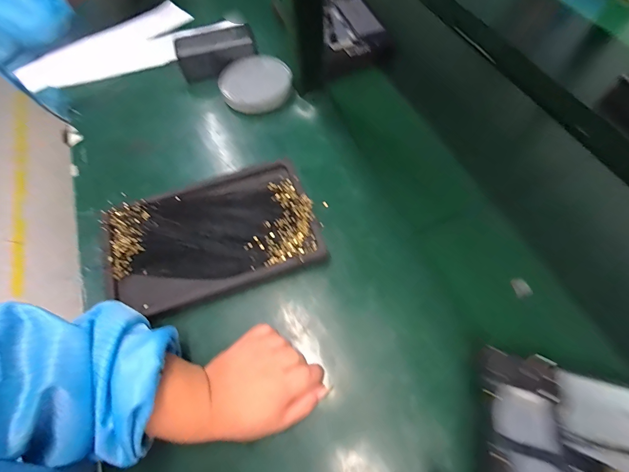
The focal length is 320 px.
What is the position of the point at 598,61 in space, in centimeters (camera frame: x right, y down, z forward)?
(58.1, -35.8, 66.1)

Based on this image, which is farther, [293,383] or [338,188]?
[338,188]

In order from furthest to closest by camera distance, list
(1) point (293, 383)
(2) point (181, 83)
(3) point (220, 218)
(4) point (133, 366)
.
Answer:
(2) point (181, 83)
(3) point (220, 218)
(1) point (293, 383)
(4) point (133, 366)

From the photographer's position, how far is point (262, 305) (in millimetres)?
353

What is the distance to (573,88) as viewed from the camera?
70.9 centimetres

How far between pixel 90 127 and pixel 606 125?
769mm

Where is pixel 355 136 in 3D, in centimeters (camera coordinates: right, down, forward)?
(6.2, -14.8, 48.1)

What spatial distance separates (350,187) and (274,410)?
27.8 centimetres

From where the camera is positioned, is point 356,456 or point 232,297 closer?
point 356,456

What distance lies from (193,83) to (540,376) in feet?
1.928

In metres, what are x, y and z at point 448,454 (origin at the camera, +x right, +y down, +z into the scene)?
(0.114, 0.186, 0.276)

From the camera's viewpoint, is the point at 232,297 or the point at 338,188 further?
the point at 338,188

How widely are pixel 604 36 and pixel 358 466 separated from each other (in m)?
0.887

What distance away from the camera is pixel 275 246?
379 millimetres

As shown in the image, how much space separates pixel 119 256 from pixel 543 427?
0.441 m

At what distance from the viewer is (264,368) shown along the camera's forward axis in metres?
0.288

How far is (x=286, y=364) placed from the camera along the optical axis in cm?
29.4

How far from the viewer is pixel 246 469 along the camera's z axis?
301 mm

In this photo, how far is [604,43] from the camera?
2.125 ft

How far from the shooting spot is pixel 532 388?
0.282m

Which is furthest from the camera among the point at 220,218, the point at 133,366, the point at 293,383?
the point at 220,218

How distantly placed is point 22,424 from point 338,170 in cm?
39.1

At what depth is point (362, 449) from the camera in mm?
297
